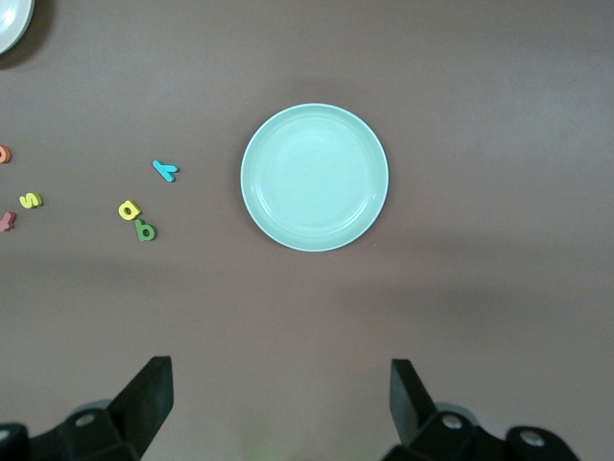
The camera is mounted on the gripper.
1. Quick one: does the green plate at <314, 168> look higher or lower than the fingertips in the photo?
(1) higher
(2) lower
(1) higher
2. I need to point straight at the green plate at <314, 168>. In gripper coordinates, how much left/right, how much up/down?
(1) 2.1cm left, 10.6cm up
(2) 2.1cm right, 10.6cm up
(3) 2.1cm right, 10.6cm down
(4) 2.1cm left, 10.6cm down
(2) 2.1cm right, 10.6cm up
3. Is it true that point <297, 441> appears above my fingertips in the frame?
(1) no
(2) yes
(1) no
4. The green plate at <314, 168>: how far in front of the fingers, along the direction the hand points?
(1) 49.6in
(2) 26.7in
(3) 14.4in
(3) 14.4in
